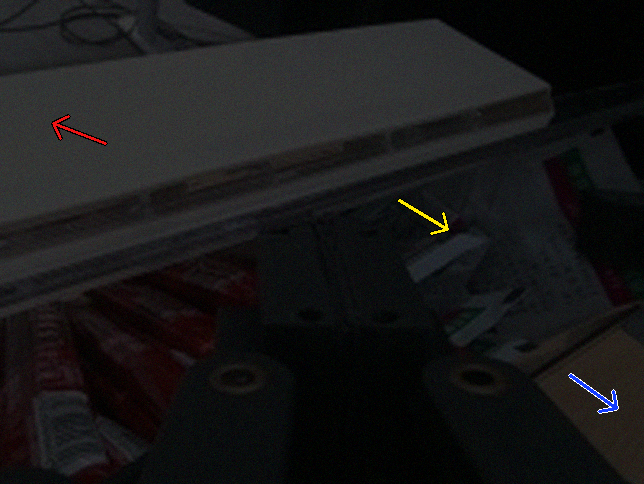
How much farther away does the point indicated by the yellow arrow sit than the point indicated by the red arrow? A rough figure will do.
7 centimeters
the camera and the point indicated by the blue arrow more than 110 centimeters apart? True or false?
false
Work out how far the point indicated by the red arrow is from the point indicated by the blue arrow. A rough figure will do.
47 centimeters
